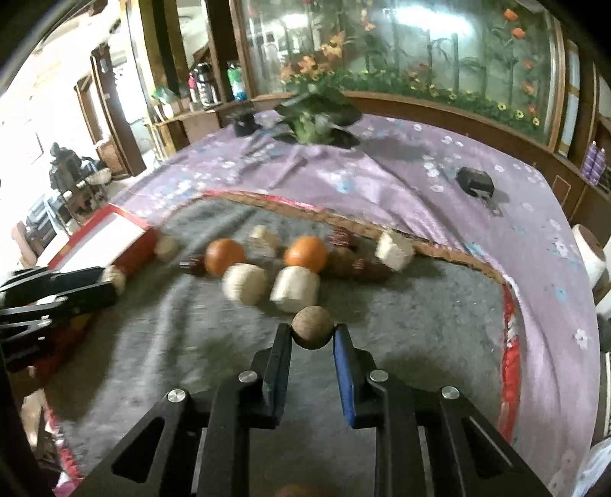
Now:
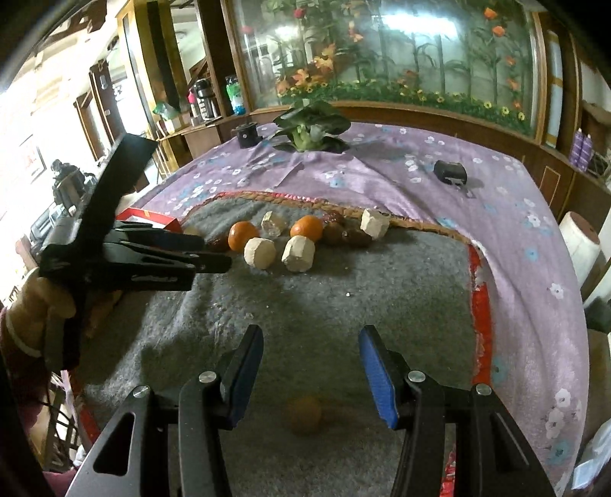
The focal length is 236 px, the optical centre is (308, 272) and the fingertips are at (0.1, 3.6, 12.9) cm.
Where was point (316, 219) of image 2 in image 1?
[319, 241]
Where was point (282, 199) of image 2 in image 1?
[277, 204]
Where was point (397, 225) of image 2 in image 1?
[422, 253]
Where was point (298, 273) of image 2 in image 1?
[294, 315]
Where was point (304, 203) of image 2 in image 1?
[305, 212]
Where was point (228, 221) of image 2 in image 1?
[212, 230]
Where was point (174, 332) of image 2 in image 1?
[145, 379]
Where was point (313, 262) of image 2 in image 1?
[314, 300]
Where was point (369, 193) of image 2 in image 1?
[385, 203]
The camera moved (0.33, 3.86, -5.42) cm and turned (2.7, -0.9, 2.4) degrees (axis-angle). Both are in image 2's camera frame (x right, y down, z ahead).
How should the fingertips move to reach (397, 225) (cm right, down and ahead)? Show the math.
Same point in image 1: (422, 253)
Lens distortion: small
Without the rotation = (422, 253) rotated by (-2.7, 0.9, -2.4) degrees = (426, 259)
Disparity in y = 259 - 225 = 34 px
Pixels from centre = 259 - 272 = -13 px
Depth = (focal length × move down - pixels from centre × move ahead) / disparity = (236 × 3.86 - (-13) × (-5.42)) / 34 = (910.96 - 70.46) / 34 = 840.5 / 34 = 24.7 cm
Right of the camera ≈ 10.0 cm
Down from the camera ≈ -5.2 cm
From the fingertips = (right, down, depth) - fingertips = (10.0, -5.2, 24.7) - (0.1, 3.6, 12.9) = (9.9, -8.8, 11.8) cm
Between the fingers? no
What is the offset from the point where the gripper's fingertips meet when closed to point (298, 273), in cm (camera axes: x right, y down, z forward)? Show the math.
Same point in image 1: (294, 315)
Lens distortion: small
Without the rotation = (294, 315) rotated by (-2.7, 0.9, -2.4) degrees = (300, 327)
Disparity in y = 327 - 273 = 54 px
Pixels from centre = 327 - 272 = 55 px
Depth = (focal length × move down - pixels from centre × move ahead) / disparity = (236 × 3.86 - 55 × (-5.42)) / 54 = (910.96 - (-298.1)) / 54 = 1209.06 / 54 = 22.4 cm
Right of the camera = (x - centre x) × depth / focal length = (298 - 308) × 22.4 / 236 = -0.9 cm
Down from the camera = (y - centre y) × depth / focal length = (273 - 272) × 22.4 / 236 = 0.1 cm
From the fingertips = (right, down, depth) - fingertips = (-0.9, 0.1, 22.4) - (0.1, 3.6, 12.9) = (-1.0, -3.5, 9.5) cm
Between the fingers? no
